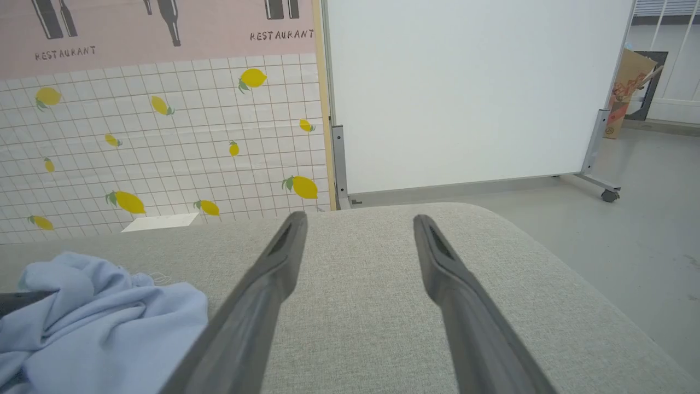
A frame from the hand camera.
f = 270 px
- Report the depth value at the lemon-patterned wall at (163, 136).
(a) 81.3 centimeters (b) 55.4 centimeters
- (a) 81.3 centimeters
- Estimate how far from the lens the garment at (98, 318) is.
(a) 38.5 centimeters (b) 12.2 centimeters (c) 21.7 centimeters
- (c) 21.7 centimeters
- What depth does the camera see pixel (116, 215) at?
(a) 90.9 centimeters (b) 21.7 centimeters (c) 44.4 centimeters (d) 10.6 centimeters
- (a) 90.9 centimeters
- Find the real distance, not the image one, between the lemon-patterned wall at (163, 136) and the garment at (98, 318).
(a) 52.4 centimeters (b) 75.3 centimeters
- (b) 75.3 centimeters
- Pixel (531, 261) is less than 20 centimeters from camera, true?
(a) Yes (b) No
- (b) No
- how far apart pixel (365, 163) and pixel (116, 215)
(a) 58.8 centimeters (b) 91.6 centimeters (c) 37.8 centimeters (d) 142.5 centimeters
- (b) 91.6 centimeters
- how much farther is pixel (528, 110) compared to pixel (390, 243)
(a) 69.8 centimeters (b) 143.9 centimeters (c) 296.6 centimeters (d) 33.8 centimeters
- (a) 69.8 centimeters
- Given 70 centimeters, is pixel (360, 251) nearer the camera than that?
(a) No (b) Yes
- (b) Yes
